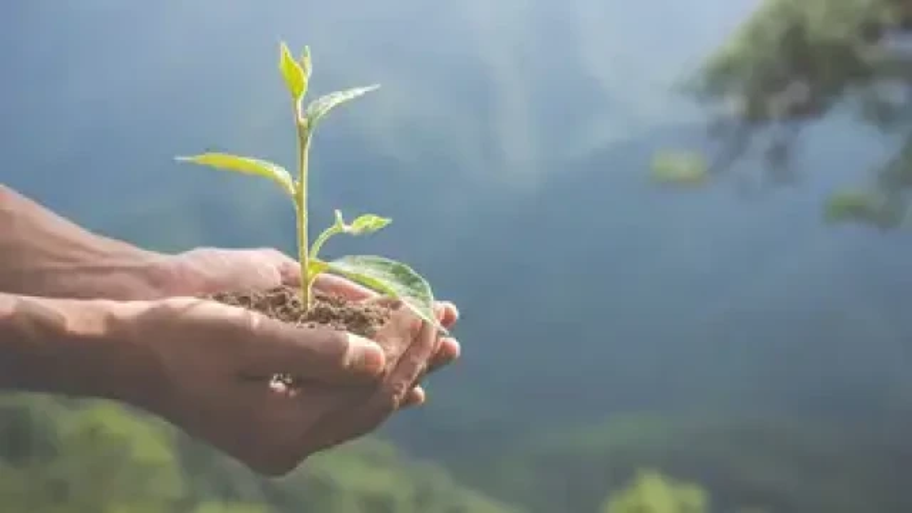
**Length of the dark soil clump (longest side)?**
9 centimetres

**Tell me how long the green leaf seen at (245, 167) is, end to end.**
6 centimetres

**Is the plant stem bigger than the young plant, or the other way around?**
The young plant

**How far back from the lens is the dark soil clump?**
112 centimetres

